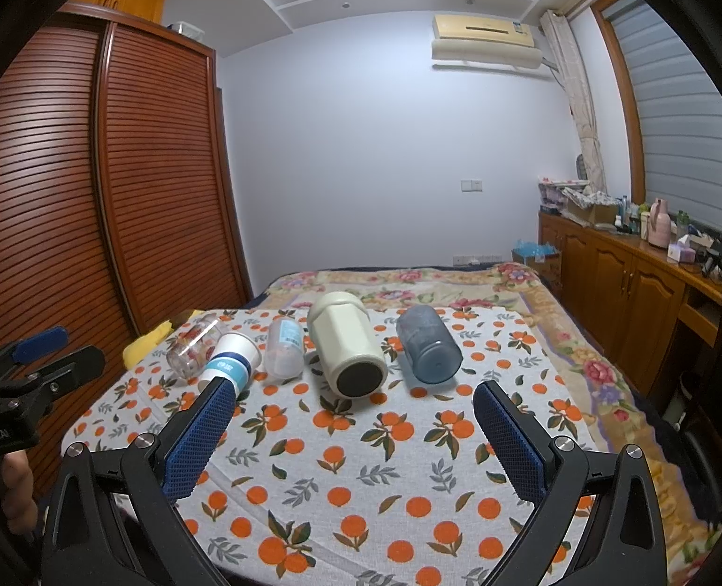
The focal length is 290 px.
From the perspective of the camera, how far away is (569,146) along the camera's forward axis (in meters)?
1.733

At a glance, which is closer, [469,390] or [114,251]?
[469,390]

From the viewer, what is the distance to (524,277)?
1.249m

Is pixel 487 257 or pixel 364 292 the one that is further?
pixel 487 257

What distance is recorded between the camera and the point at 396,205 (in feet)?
7.176

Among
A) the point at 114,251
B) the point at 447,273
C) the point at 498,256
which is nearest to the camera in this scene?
the point at 114,251

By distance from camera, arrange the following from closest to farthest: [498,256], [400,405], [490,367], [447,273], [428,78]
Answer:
[400,405] → [490,367] → [447,273] → [428,78] → [498,256]

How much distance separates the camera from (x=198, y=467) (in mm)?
70

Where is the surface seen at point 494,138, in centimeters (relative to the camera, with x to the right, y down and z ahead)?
(104.9, -121.2, 185.7)

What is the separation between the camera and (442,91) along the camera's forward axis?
5.823 feet

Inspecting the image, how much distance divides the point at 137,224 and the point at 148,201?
106 mm

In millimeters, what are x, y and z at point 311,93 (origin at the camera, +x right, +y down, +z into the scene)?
(-391, -1613, 1903)

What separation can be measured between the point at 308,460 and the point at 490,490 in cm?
17.7

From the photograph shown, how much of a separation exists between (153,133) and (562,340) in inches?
65.24

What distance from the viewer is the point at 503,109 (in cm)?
174.6

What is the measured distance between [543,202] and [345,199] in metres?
1.649

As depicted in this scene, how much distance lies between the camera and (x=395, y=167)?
207.1 cm

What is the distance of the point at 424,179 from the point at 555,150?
1.200 metres

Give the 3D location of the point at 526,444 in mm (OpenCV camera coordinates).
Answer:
(50, 45, 67)

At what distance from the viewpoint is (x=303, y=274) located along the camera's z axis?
1610 mm

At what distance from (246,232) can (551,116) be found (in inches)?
113.59

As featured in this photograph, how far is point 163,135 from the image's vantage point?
0.829 meters
